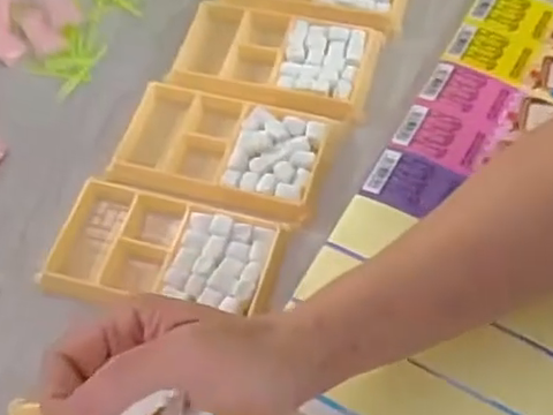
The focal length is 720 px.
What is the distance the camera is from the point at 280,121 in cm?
46.0

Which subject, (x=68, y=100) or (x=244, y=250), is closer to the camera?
(x=244, y=250)

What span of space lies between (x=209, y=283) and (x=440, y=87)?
0.659ft

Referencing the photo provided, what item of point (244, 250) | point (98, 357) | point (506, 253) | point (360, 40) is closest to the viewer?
point (98, 357)

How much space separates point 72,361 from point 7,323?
0.129 metres

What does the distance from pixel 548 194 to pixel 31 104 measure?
34.4cm

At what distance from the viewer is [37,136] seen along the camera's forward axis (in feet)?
1.585

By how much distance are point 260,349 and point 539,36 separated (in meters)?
0.320

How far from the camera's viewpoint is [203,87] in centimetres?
47.8

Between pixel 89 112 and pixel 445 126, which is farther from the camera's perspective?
pixel 89 112

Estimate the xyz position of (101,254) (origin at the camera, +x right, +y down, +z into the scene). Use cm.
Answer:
(-10.2, 2.7, 41.9)

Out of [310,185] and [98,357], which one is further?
[310,185]

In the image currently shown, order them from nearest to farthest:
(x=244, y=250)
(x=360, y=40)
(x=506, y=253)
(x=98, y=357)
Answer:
1. (x=98, y=357)
2. (x=506, y=253)
3. (x=244, y=250)
4. (x=360, y=40)

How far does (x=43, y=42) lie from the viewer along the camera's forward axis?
1.712 feet

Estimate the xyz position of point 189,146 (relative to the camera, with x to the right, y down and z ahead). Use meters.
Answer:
(-0.056, -0.039, 0.464)

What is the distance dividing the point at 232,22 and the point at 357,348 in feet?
0.945

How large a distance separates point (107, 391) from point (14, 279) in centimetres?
17.5

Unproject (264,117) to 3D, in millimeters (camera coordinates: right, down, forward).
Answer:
(-8, -58, 462)

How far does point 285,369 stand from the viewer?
30.6 cm

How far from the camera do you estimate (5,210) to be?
45.4 centimetres

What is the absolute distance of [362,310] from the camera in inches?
12.66

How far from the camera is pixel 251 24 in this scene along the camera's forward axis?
1.698 ft

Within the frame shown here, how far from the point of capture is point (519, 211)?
0.334 meters
